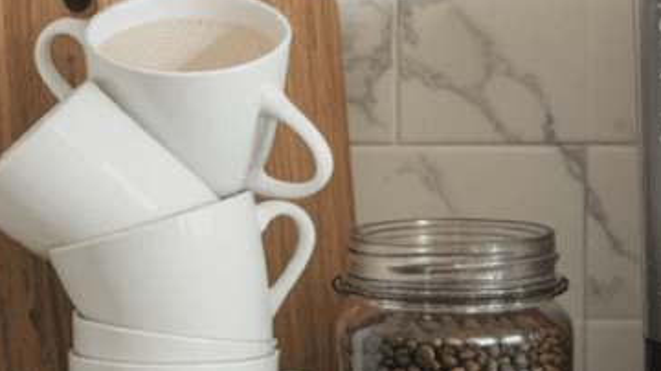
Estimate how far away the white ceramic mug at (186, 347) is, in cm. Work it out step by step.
Edges: (72, 328), (272, 354)
Actual span ≈ 12.3 cm
Span in pixels = √((272 - 72)² + (354 - 328)²) = 202 px
Focal length ≈ 1930 px
Distance = focal length · actual span / span in pixels = 1930 · 12.3 / 202 = 117.5 cm
